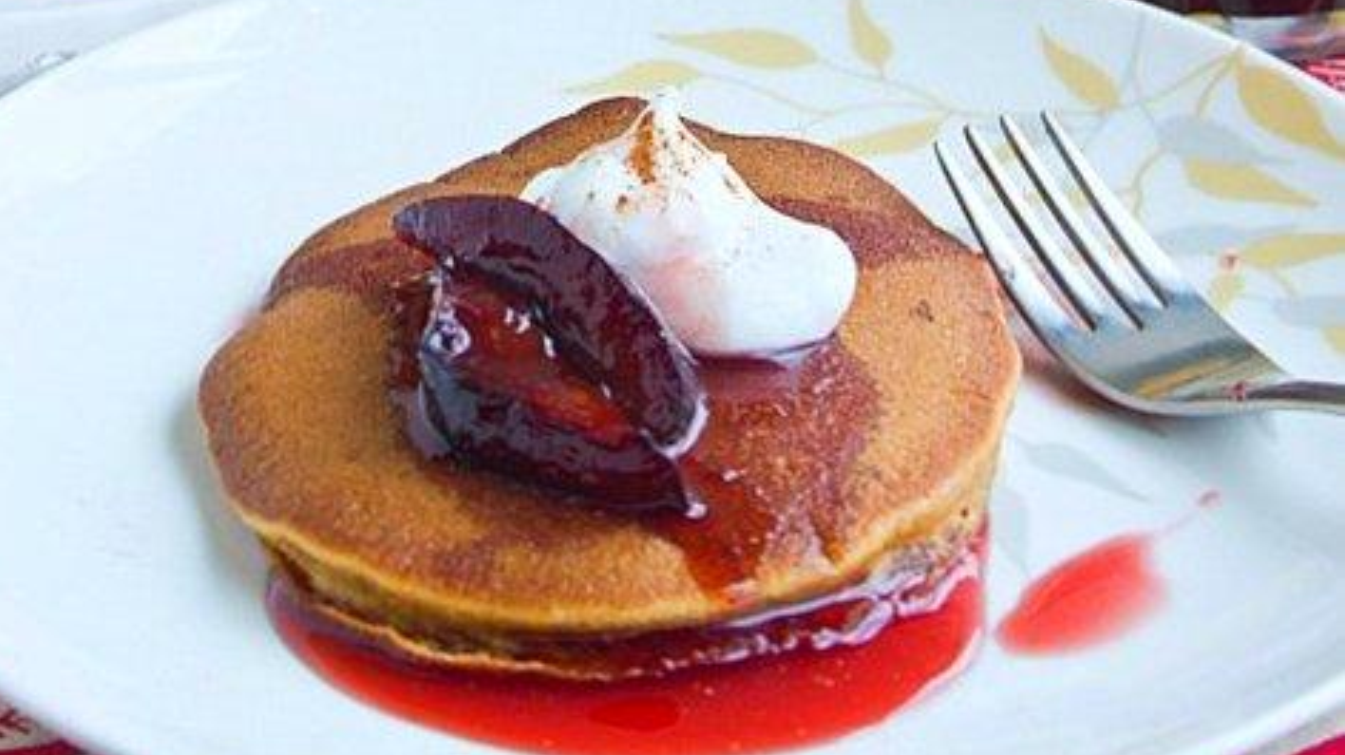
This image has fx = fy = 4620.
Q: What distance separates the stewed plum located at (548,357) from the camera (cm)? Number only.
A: 64.6
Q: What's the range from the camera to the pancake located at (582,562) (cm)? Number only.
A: 62.2
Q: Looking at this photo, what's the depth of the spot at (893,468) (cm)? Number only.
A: 63.7
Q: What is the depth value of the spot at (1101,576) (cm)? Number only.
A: 64.5
